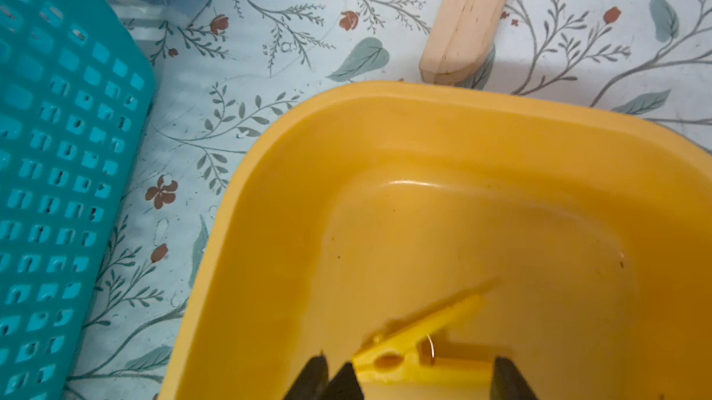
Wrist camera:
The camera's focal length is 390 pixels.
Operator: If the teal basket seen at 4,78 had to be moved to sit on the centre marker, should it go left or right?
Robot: right
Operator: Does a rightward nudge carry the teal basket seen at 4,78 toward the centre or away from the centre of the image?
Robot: toward the centre
